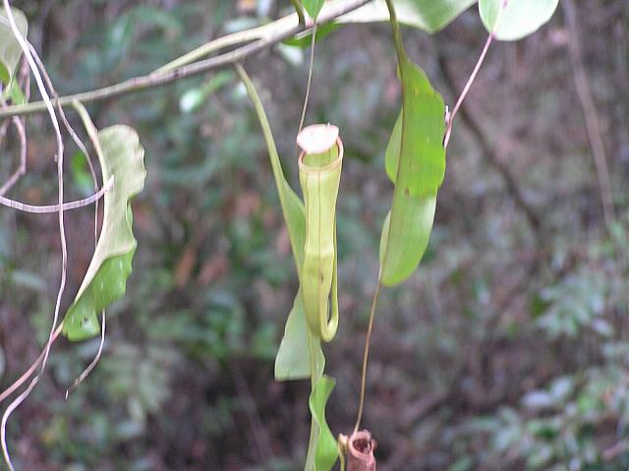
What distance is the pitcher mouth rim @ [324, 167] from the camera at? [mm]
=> 699 mm.
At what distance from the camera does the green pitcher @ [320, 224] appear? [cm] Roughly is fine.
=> 70 cm.
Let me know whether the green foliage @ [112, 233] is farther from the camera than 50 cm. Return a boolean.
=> True
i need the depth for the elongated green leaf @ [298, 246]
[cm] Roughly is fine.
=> 77 cm.
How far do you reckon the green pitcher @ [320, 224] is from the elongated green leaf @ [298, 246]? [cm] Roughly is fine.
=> 7 cm.
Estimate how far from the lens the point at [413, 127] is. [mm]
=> 717 mm.
